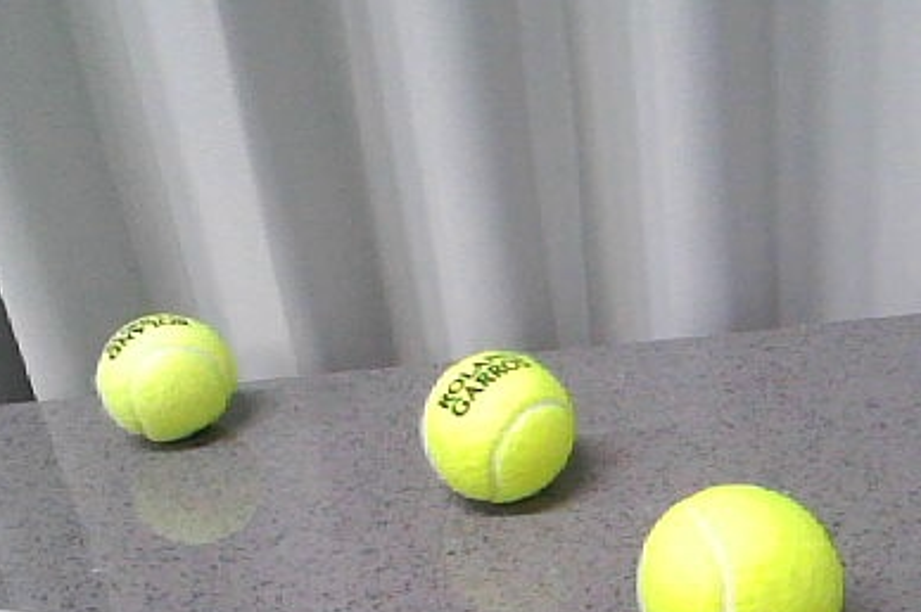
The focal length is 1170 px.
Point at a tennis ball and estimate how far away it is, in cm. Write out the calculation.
Location: (739, 570)
Opposite edges: (637, 585), (841, 585)
Apparent size = 841 - 637 = 204 px
Real size: about 6.6 cm
Distance from the camera = focal length * real size / apparent size = 1170 * 6.6 / 204 = 37.9 cm
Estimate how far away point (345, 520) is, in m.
0.531
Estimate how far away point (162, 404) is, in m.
0.596
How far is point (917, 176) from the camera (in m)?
0.646
